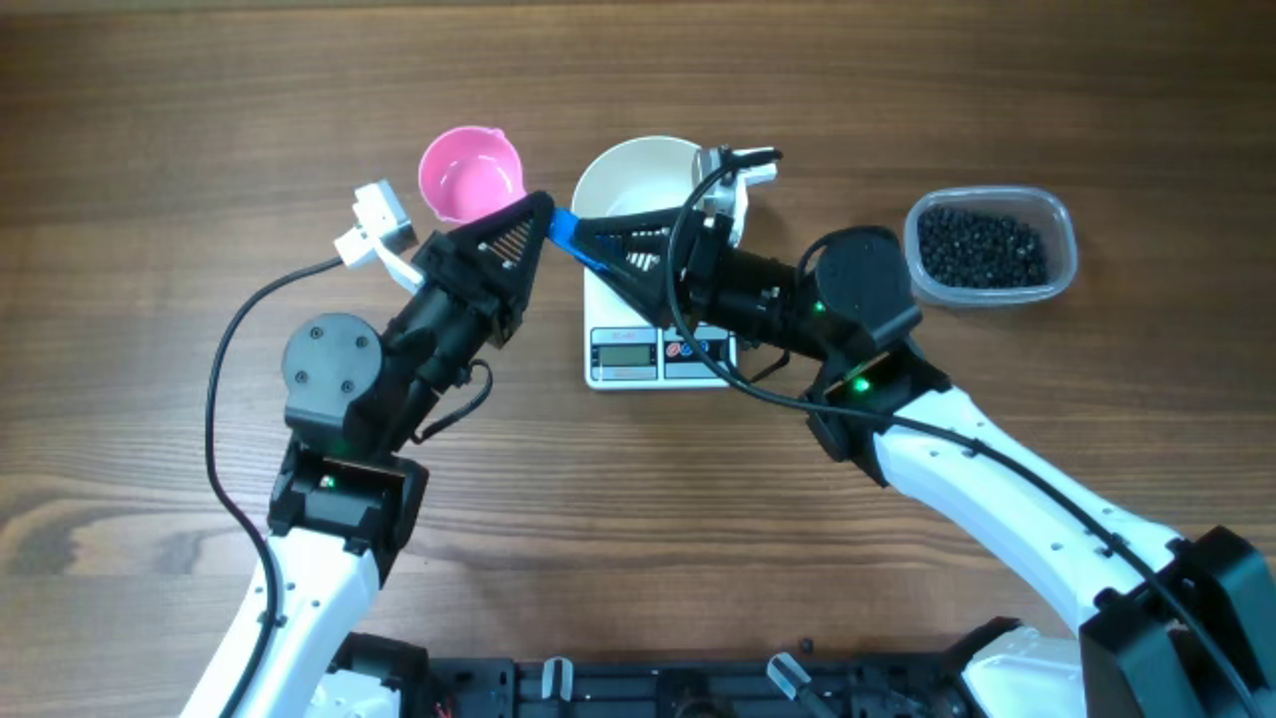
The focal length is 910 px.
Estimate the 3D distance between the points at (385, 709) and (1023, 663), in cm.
44.5
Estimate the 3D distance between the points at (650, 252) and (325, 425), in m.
0.269
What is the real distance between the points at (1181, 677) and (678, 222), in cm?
37.4
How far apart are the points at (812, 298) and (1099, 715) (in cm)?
26.8
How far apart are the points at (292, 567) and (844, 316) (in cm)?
35.3
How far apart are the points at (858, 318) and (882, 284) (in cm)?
2.6
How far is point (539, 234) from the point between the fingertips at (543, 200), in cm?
3.0
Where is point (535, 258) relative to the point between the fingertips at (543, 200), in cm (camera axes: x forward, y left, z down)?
-2.3, 0.3, 4.4
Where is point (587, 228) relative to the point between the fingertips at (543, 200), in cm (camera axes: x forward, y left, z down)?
-3.3, -3.3, 2.5
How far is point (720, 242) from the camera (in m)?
0.589
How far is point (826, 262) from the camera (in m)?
0.539
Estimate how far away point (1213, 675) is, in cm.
44.6
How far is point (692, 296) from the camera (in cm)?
58.1
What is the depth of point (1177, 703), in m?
0.416
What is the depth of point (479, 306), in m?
0.578
